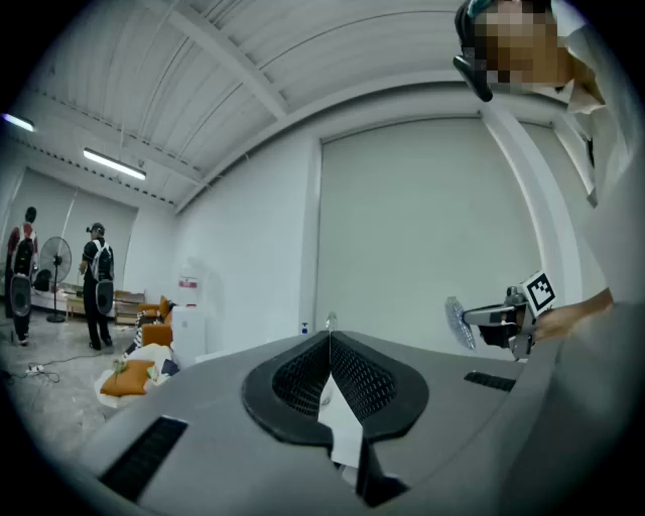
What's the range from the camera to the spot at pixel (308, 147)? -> 45.8 in
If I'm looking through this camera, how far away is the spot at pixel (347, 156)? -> 45.6 in
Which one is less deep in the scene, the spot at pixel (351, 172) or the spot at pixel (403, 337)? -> the spot at pixel (403, 337)
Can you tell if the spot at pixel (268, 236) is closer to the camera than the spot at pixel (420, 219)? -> no
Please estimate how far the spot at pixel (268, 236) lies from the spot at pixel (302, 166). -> 25.0 in
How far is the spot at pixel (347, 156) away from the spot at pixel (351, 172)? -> 7.8 in
